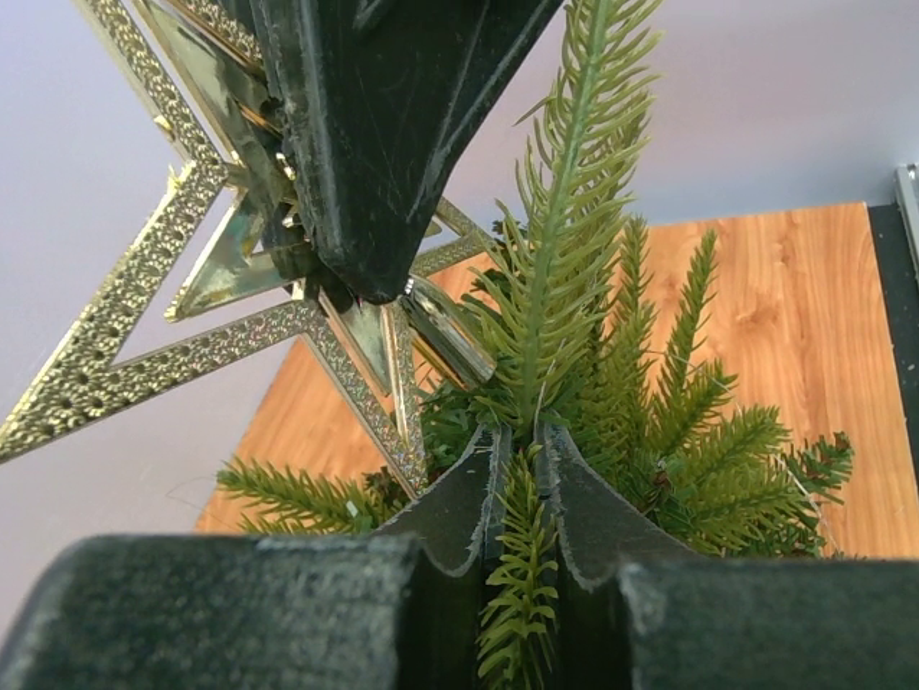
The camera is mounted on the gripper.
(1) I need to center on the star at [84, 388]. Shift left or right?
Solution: The star at [84, 388] is positioned to the gripper's left.
